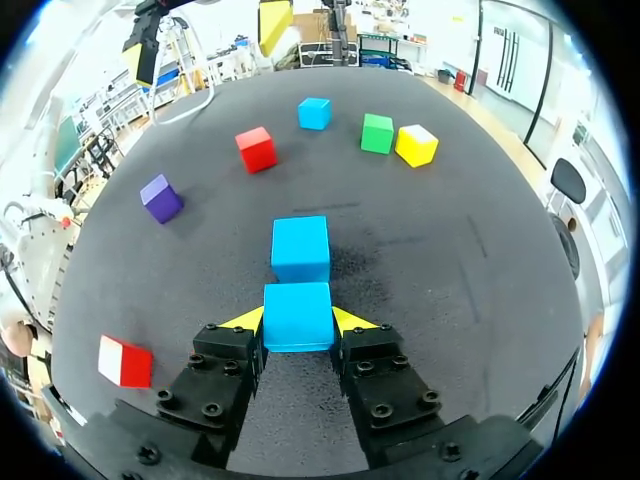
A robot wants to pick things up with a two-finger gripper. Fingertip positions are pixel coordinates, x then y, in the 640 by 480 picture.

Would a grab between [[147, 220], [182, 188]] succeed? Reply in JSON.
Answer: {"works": true}

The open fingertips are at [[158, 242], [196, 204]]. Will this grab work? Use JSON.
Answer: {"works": false, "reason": "misses"}

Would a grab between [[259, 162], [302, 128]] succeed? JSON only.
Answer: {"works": false, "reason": "finger_hits_object"}

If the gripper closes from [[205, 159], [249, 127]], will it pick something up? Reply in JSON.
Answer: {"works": false, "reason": "misses"}

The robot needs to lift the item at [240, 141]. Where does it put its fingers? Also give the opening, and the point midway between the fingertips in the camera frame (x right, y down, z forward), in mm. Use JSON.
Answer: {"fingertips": [[233, 165], [281, 146]], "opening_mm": 51, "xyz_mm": [-48, -76, 196]}

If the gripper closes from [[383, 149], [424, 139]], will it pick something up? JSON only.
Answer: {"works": false, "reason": "blocked"}

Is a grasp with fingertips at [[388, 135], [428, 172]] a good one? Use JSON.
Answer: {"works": false, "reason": "blocked"}

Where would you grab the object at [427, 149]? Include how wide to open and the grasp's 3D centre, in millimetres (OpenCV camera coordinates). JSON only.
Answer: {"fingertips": [[405, 160], [439, 157]], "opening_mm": 47, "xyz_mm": [117, -73, 177]}

